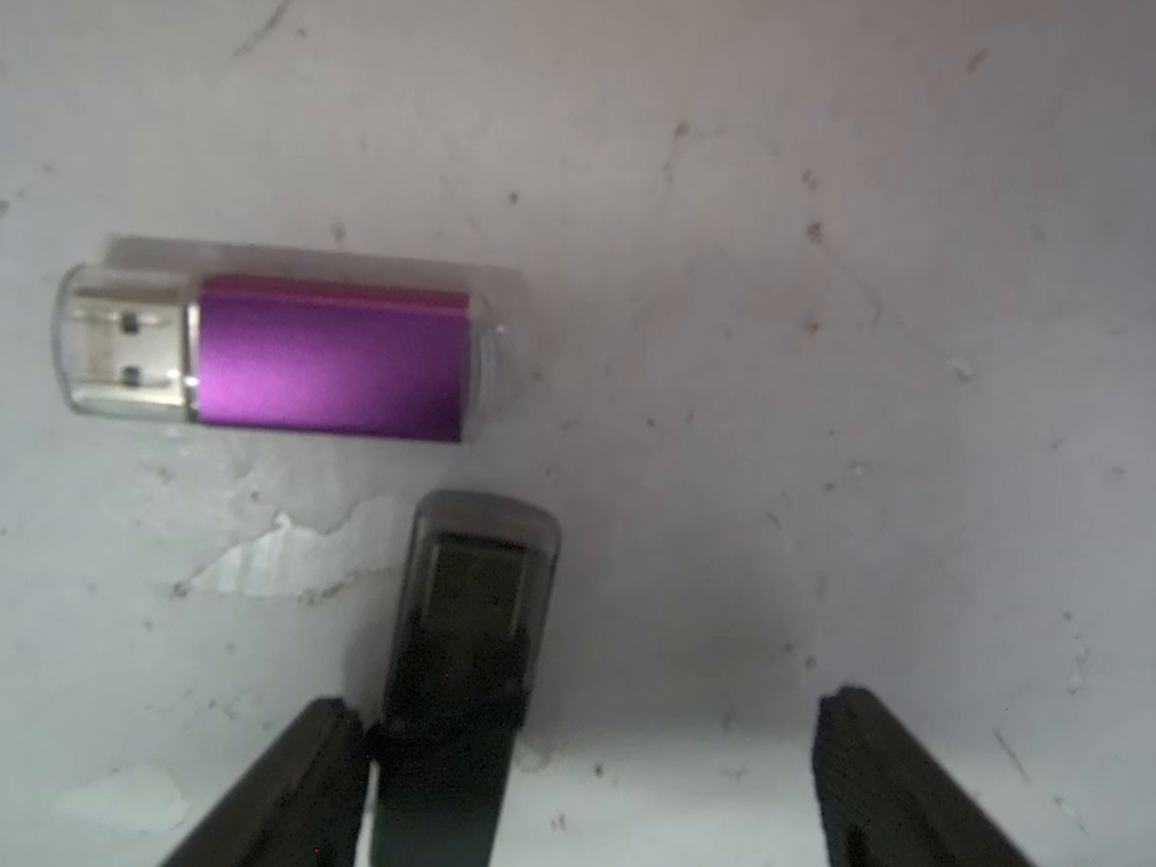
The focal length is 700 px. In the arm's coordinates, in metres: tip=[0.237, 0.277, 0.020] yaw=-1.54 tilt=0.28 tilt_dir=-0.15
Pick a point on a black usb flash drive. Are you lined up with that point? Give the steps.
Black usb flash drive: at (459, 671)
Spot straight below the gripper: (587, 692)
Error right in the image ≈ -0.017 m
Error up in the image ≈ 0.012 m
Image right, in the arm's axes = (cos(yaw), sin(yaw)) = (cos(-1.54), sin(-1.54)) = (0.031, -1.000)
Image up, in the arm's axes = (-sin(yaw), cos(yaw)) = (1.000, 0.031)
Move = error right × image right + error up × image up = -0.017 × (0.031, -1.000) + 0.012 × (1.000, 0.031) = (0.011, 0.017) m
Target = tip + move = (0.237, 0.277) + (0.011, 0.017) = (0.248, 0.294) m
Length of the move = √(0.011² + 0.017²) = 0.02025 m
Lined up (within 0.02 m)? 0.02025 ≥ 0.02, so no
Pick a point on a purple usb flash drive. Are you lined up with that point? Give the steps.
Purple usb flash drive: at (334, 354)
Spot straight below the gripper: (587, 692)
Error right in the image ≈ -0.029 m
Error up in the image ≈ 0.050 m
Image right, in the arm's axes = (cos(yaw), sin(yaw)) = (cos(-1.54), sin(-1.54)) = (0.031, -1.000)
Image up, in the arm's axes = (-sin(yaw), cos(yaw)) = (1.000, 0.031)
Move = error right × image right + error up × image up = -0.029 × (0.031, -1.000) + 0.050 × (1.000, 0.031) = (0.049, 0.031) m
Target = tip + move = (0.237, 0.277) + (0.049, 0.031) = (0.286, 0.308) m
Length of the move = √(0.049² + 0.031²) = 0.058 m
Lined up (within 0.02 m)? 0.058 ≥ 0.02, so no
